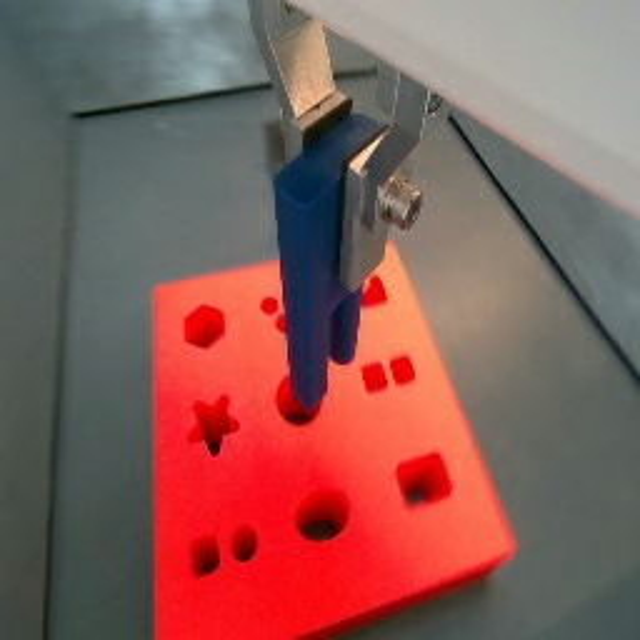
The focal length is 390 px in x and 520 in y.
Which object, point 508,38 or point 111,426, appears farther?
point 111,426

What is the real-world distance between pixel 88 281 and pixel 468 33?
435 millimetres

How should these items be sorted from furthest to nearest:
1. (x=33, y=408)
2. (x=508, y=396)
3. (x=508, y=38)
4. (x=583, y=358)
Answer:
(x=583, y=358) → (x=508, y=396) → (x=33, y=408) → (x=508, y=38)

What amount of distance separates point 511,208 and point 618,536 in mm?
306

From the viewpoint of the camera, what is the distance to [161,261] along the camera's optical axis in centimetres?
43.1

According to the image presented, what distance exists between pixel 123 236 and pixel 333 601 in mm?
370

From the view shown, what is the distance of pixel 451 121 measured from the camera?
0.595 meters

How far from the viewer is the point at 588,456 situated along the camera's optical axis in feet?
1.123

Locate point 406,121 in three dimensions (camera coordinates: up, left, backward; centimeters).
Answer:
(4.2, -2.6, -10.9)

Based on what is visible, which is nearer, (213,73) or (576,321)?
(576,321)

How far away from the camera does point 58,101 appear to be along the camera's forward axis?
537 millimetres

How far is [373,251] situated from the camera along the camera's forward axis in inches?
5.48

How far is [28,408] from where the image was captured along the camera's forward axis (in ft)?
1.030

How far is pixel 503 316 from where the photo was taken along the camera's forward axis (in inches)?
16.36

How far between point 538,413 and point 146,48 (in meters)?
0.612

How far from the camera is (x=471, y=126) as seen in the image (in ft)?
1.862

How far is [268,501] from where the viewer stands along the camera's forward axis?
0.264 m

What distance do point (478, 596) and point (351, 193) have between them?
10.60 inches

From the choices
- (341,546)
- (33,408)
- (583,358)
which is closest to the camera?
(341,546)

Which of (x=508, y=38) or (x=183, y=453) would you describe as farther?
(x=183, y=453)

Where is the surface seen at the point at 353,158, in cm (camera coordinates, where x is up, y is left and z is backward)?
(3.8, -1.3, -12.1)

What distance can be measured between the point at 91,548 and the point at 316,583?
17.5cm

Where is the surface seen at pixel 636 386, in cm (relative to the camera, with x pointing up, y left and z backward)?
(-4.7, -31.7, -38.0)
